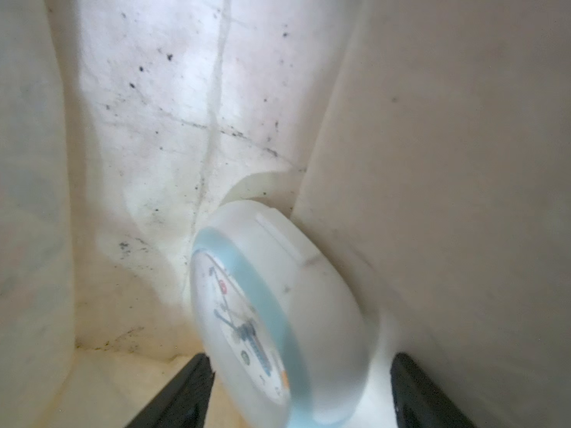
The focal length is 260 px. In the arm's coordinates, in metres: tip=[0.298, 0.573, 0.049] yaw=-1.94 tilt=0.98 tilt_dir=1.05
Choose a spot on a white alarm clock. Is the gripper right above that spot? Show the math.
White alarm clock: pixel (278, 315)
Where the gripper would land: (306, 374)
Offset right in the picture: about -0.003 m
Offset up in the picture: about 0.025 m
Picture right, in the arm's axes = (cos(yaw), sin(yaw)) = (cos(-1.94), sin(-1.94)) = (-0.361, -0.933)
Picture up, in the arm's axes = (-sin(yaw), cos(yaw)) = (0.933, -0.361)
Move = offset right * picture right + offset up * picture up = -0.003 * (-0.361, -0.933) + 0.025 * (0.933, -0.361) = (0.024, -0.006) m
New position = tip + move = (0.298, 0.573) + (0.024, -0.006) = (0.322, 0.567) m
Distance to move = sqrt(0.024^2 + (-0.006)^2) = 0.025 m
Lined up (within 0.02 m)? 0.025 >= 0.02, so no
